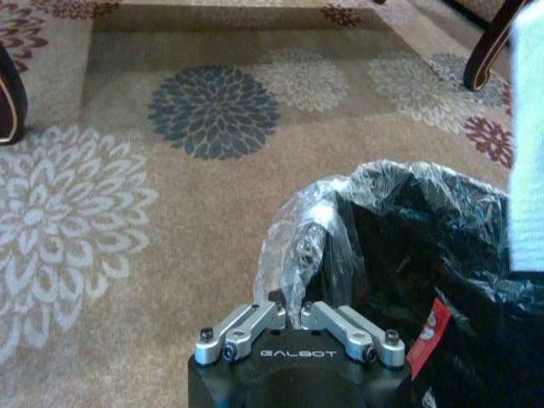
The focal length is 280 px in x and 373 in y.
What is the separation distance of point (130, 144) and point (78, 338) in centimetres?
36.3

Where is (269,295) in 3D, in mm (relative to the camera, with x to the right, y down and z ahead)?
(-3, 45, 181)

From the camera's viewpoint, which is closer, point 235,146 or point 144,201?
point 144,201

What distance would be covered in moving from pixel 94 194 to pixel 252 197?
1.104ft

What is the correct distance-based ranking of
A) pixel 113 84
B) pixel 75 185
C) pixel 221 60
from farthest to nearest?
pixel 221 60 → pixel 113 84 → pixel 75 185

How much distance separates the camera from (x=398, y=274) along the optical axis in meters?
0.255

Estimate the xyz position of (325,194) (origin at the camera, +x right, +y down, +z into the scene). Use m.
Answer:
(0.039, -0.006, 0.213)

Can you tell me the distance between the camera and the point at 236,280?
522 millimetres

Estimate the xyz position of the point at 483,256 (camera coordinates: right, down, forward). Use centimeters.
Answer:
(17.0, 3.2, 22.2)

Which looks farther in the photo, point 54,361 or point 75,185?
point 75,185

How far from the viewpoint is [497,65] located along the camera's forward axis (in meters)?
1.250

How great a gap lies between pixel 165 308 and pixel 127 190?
238mm

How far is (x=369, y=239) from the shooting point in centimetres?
23.3

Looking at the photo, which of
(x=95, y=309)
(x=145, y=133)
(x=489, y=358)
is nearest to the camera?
(x=489, y=358)

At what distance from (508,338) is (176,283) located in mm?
467

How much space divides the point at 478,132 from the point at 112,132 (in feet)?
3.666

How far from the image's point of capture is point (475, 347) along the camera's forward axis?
235 mm

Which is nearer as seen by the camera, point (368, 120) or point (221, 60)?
point (368, 120)

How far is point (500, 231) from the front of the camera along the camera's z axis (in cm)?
21.5

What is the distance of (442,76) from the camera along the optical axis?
3.639 ft

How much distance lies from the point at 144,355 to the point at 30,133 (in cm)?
52.5

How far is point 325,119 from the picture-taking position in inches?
33.11

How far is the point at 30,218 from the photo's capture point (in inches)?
20.87
